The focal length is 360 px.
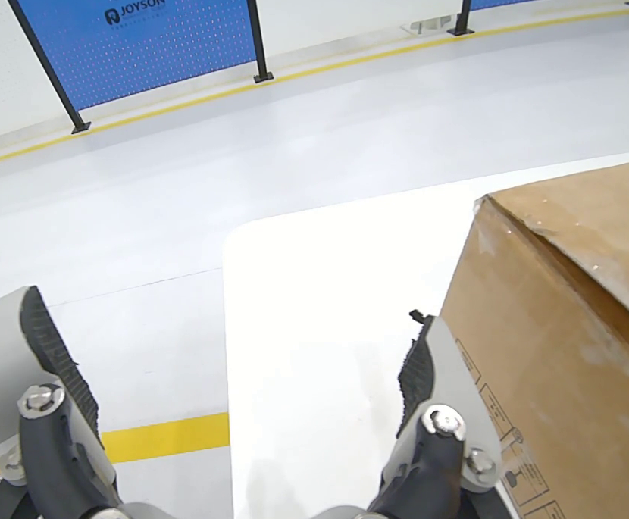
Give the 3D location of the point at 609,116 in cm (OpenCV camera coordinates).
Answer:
(144.0, -70.0, 206.6)

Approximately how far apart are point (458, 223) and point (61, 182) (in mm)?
2395

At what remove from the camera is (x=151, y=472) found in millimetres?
933

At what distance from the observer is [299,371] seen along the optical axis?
0.34 meters

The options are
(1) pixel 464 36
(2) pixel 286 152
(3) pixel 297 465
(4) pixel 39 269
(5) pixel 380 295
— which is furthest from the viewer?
(1) pixel 464 36

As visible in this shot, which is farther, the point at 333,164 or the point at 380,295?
the point at 333,164

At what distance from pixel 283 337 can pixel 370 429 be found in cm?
11.7

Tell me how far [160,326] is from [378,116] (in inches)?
66.49

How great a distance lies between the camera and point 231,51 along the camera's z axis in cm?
261.1

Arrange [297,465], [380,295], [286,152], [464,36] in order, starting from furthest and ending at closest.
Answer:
[464,36] → [286,152] → [380,295] → [297,465]

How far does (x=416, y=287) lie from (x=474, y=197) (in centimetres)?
17.0

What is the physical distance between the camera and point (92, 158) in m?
2.22

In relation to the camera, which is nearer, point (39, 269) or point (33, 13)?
point (39, 269)

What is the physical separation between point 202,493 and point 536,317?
102.0 cm

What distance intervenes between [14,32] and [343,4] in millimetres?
2185

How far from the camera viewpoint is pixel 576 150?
1.89m

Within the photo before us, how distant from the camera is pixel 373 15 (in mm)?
2734

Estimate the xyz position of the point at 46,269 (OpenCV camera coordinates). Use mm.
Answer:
(-1262, 30, 1514)

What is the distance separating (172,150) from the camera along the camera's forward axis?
2.18 metres

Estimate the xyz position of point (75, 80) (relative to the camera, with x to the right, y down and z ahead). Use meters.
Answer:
(-1.675, -1.298, 2.396)

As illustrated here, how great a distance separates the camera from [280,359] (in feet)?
1.13

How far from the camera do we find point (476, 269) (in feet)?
0.84

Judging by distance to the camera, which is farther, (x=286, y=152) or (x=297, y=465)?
(x=286, y=152)
